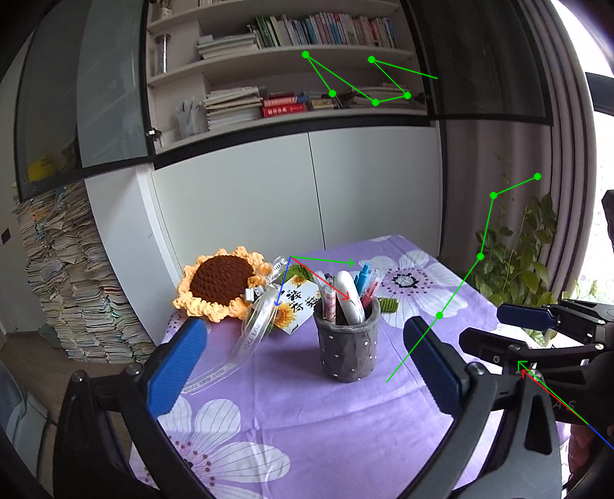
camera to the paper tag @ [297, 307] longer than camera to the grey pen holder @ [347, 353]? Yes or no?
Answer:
Yes.
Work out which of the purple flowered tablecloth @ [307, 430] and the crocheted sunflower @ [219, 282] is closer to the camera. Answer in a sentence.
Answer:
Between the purple flowered tablecloth @ [307, 430] and the crocheted sunflower @ [219, 282], the one more in the foreground is the purple flowered tablecloth.
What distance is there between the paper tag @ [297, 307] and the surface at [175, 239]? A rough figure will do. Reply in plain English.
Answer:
Straight-line distance, the paper tag @ [297, 307] to the surface at [175, 239]: 56 cm.
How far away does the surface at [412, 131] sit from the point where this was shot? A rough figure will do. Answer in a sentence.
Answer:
The camera is separated from the surface at [412, 131] by 73 cm.
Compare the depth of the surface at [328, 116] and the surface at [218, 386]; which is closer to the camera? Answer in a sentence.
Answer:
Depth-wise, of the surface at [328, 116] and the surface at [218, 386], the nearer is the surface at [218, 386].
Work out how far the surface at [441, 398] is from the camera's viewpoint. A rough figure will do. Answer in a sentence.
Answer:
The photo places the surface at [441, 398] at a depth of 7 cm.
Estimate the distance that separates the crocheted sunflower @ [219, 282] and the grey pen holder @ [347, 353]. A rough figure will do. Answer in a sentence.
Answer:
The vector from the crocheted sunflower @ [219, 282] to the grey pen holder @ [347, 353] has a length of 27 cm.
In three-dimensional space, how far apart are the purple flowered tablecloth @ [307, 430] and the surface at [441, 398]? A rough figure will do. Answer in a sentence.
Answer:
The distance from the purple flowered tablecloth @ [307, 430] to the surface at [441, 398] is 20 cm.
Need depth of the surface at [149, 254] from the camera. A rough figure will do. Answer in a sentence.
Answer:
Along the camera's viewing axis, the surface at [149, 254] is 64 cm out.
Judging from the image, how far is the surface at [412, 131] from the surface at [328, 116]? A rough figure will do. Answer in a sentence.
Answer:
The 3D distance between the surface at [412, 131] and the surface at [328, 116] comes to 32 cm.
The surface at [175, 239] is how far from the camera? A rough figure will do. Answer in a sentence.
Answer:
Along the camera's viewing axis, the surface at [175, 239] is 71 cm out.
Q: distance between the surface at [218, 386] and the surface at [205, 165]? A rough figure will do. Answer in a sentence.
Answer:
The straight-line distance between the surface at [218, 386] and the surface at [205, 165] is 61 cm.
